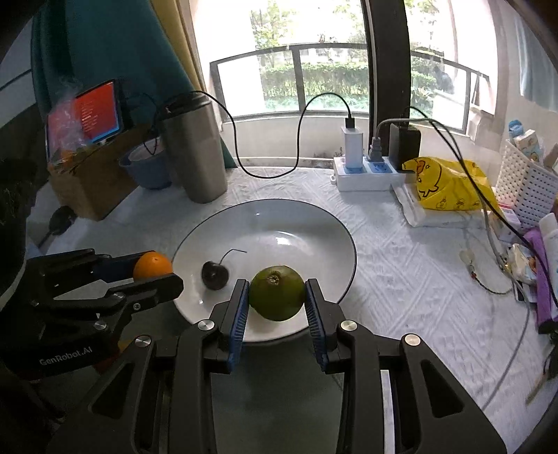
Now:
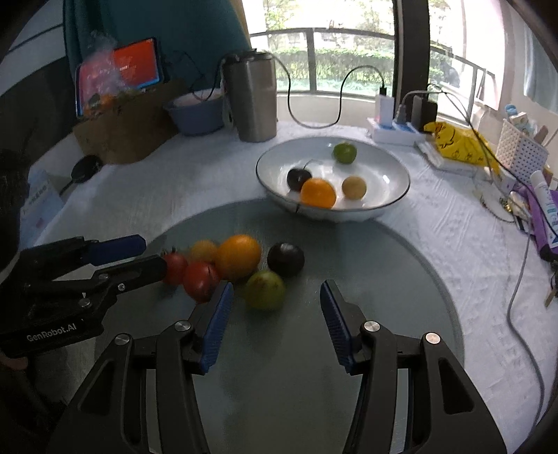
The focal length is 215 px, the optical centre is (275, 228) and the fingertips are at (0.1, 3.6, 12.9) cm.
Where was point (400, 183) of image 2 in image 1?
[344, 267]
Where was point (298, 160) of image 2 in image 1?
[221, 244]
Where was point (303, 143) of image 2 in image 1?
[231, 217]
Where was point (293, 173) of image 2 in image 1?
[208, 268]
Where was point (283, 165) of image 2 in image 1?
[203, 252]
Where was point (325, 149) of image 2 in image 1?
[256, 223]
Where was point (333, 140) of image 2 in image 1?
[274, 204]
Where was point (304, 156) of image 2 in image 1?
[228, 238]
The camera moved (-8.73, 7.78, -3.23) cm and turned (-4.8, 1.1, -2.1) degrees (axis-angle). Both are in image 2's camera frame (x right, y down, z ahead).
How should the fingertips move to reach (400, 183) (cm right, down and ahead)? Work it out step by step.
Match in image 1: (344, 267)
Lens distortion: too large to triangulate
Depth ~ 20.6 cm
Right of the camera ~ 13.8 cm
Down from the camera ~ -4.9 cm
From the fingertips = (right, down, depth) - fingertips = (13.8, -4.9, 20.6) - (0.1, 3.6, 12.9) = (13.7, -8.5, 7.7) cm
Would the fingertips close on that exact spot? no
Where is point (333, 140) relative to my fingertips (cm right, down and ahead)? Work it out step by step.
Match in image 1: (274, 204)
Lens distortion: too large to triangulate
Depth ~ 28.9 cm
Right of the camera ~ 8.4 cm
Down from the camera ~ -12.9 cm
From the fingertips = (right, down, depth) - fingertips = (8.4, -12.9, 28.9) - (0.1, 3.6, 12.9) = (8.3, -16.5, 16.0) cm
Would the fingertips close on that exact spot? no
